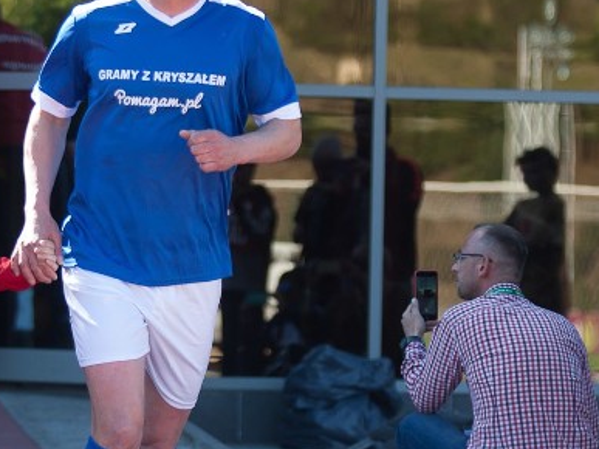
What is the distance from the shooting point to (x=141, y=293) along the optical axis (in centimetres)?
1095

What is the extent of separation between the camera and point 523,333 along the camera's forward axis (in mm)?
13802

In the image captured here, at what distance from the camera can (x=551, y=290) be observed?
2340cm

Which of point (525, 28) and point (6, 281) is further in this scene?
point (525, 28)

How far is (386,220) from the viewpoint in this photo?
2305cm

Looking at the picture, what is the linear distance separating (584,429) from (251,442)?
29.6 ft

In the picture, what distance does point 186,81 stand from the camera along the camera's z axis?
35.8 feet

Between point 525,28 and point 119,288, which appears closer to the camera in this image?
point 119,288

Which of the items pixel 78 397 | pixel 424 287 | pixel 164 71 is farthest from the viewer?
pixel 78 397

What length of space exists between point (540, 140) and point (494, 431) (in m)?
9.58

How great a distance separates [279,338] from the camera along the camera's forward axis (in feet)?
75.6

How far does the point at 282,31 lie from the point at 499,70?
122cm

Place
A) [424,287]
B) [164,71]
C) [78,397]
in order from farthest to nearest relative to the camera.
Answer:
[78,397] > [424,287] > [164,71]

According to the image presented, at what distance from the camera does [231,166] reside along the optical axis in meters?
10.7

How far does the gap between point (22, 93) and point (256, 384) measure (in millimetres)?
2151

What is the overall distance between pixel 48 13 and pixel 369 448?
12.8 feet

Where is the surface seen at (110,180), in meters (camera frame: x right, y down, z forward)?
(-0.48, -0.11, 10.96)

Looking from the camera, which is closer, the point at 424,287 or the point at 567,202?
the point at 424,287

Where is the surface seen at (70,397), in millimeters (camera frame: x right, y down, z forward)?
(-1140, 859, 21537)

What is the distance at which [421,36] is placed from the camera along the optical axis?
2309cm

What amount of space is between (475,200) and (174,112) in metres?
12.3

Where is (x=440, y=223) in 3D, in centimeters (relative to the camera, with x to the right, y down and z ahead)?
(75, 0, 2313)

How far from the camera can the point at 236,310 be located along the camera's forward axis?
2299 cm
